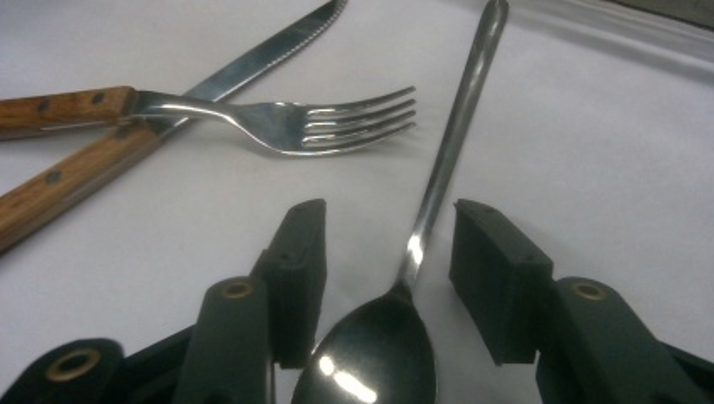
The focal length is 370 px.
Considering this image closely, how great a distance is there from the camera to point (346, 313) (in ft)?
0.370

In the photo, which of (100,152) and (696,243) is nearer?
(696,243)

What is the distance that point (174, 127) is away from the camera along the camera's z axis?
0.147 meters

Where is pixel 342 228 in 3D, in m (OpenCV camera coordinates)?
(-0.004, 0.008, 0.125)

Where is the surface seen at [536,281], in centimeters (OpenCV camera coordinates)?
(3.4, 1.5, 6.9)

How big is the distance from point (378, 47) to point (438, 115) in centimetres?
4.4

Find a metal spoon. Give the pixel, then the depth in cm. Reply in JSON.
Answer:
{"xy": [421, 253], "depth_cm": 11.8}

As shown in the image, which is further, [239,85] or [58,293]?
[239,85]

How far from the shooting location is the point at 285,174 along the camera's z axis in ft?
0.447

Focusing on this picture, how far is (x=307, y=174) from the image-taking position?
0.135 metres

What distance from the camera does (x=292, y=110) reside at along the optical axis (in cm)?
14.6

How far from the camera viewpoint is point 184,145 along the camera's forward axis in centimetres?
14.7

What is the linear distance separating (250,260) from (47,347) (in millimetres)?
71

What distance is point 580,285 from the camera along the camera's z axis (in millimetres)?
66

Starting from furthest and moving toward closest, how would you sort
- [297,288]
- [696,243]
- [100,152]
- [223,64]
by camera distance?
[223,64] → [100,152] → [696,243] → [297,288]

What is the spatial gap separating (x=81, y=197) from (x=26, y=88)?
0.264 feet

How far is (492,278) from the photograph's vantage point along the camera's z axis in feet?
0.251

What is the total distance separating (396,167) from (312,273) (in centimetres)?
6.7
